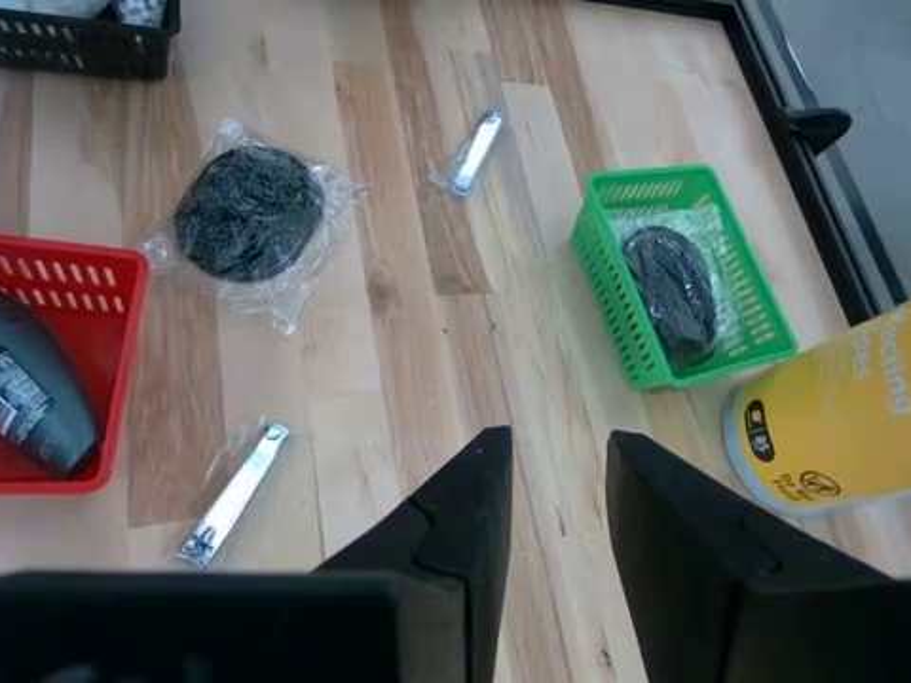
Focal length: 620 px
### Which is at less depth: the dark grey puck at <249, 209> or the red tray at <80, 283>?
The red tray.

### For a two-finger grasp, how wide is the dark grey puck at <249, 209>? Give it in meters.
0.074 m.

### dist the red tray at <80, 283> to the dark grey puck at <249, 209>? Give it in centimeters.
10.4 cm.

